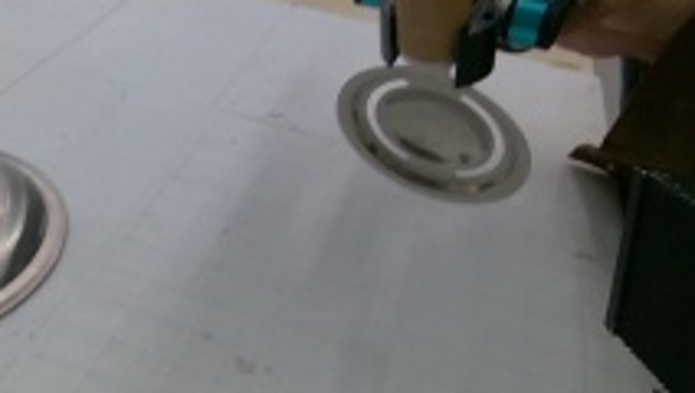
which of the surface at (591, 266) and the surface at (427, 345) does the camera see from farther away the surface at (591, 266)
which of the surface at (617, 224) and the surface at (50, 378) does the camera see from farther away the surface at (617, 224)
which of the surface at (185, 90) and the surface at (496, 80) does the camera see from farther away the surface at (496, 80)
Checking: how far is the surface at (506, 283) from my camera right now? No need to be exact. 37 cm
